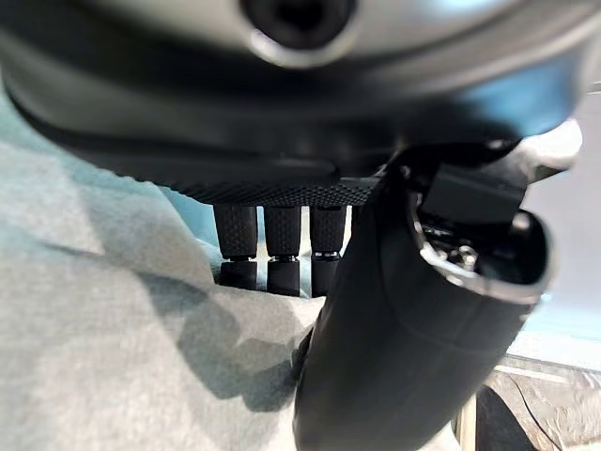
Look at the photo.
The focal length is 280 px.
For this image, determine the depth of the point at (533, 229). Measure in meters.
0.069
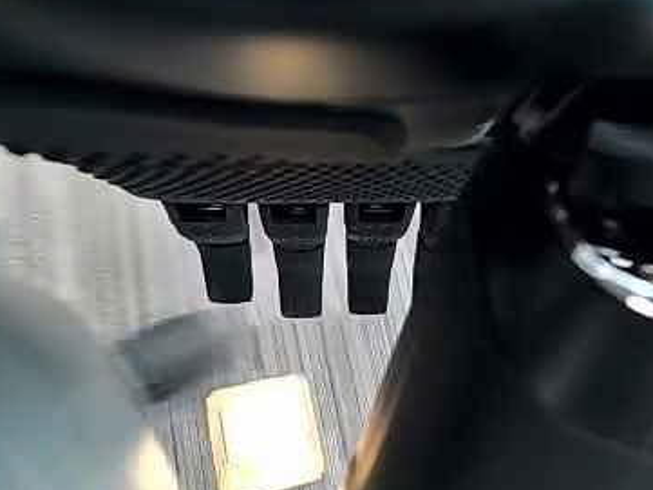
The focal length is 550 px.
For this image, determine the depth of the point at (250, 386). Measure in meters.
0.576
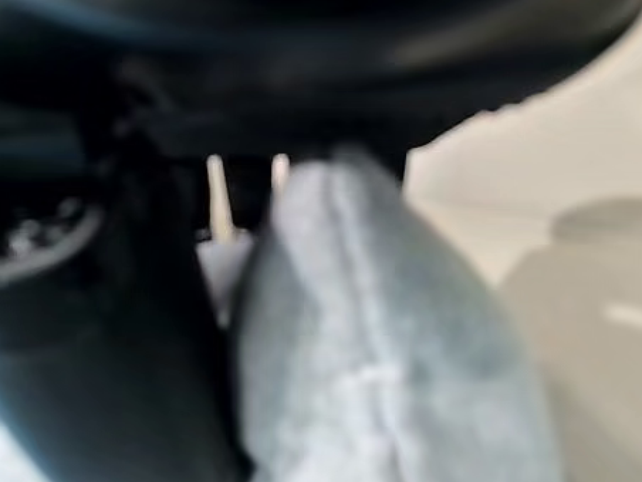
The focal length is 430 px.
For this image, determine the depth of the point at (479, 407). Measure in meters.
0.111
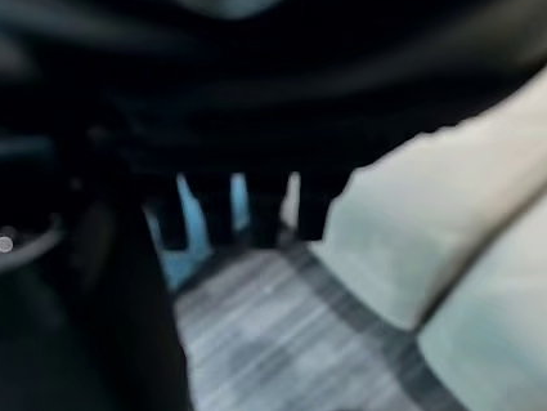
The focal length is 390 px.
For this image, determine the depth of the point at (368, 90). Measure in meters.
0.056
